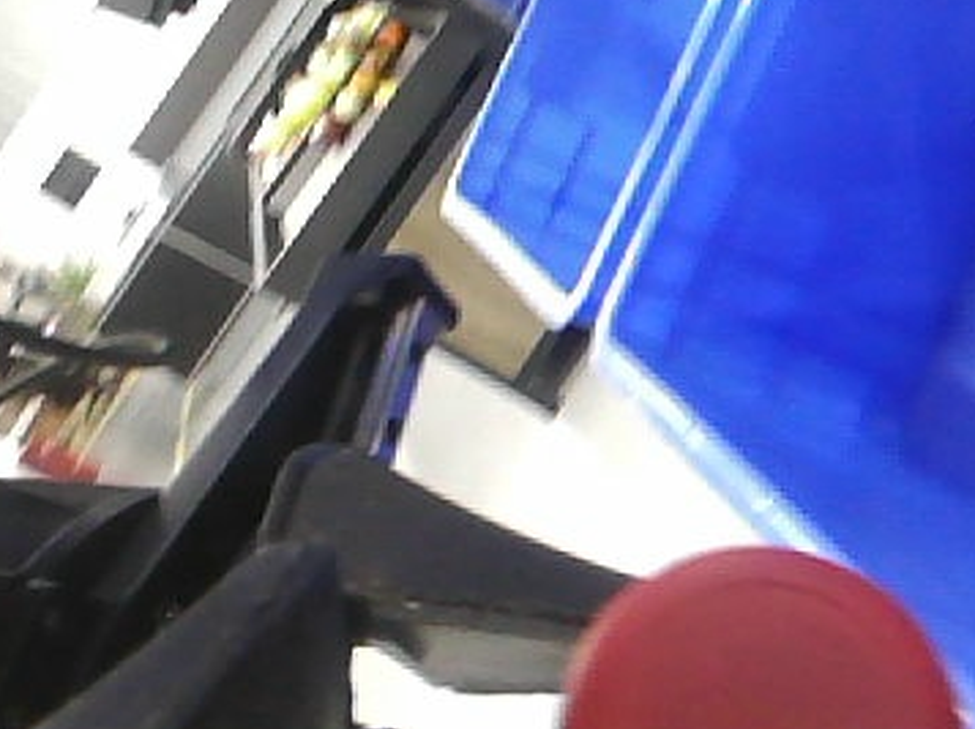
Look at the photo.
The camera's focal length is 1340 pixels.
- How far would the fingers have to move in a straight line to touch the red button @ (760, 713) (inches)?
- 0.4 inches
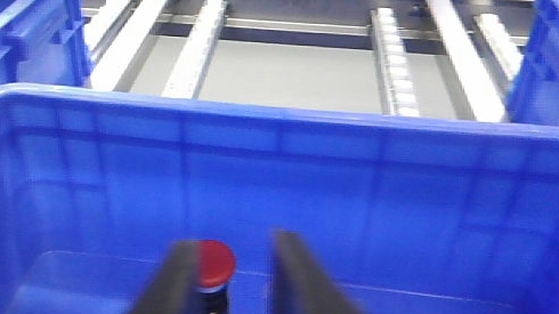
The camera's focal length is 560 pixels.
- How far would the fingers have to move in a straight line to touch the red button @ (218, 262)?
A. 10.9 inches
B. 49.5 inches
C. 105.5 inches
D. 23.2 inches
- A. 10.9 inches
